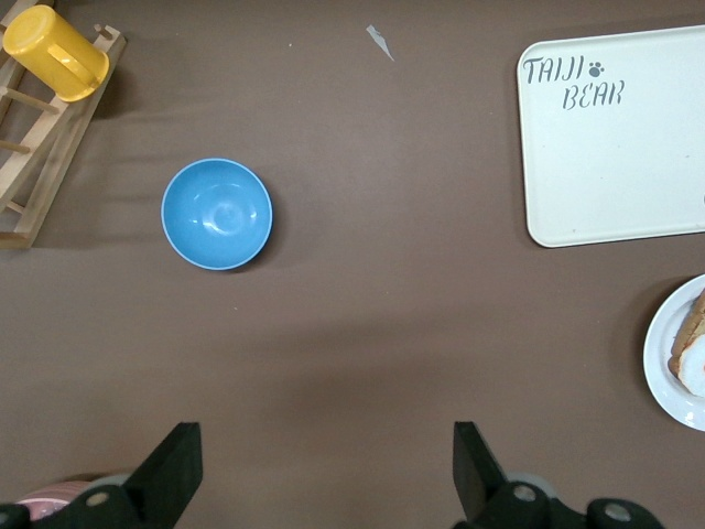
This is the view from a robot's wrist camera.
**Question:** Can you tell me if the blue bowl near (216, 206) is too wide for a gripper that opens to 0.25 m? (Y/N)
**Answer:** N

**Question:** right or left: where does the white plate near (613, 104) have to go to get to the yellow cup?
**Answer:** left

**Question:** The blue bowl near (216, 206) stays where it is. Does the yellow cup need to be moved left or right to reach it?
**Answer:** right

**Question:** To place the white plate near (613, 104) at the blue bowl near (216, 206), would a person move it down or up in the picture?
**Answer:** down

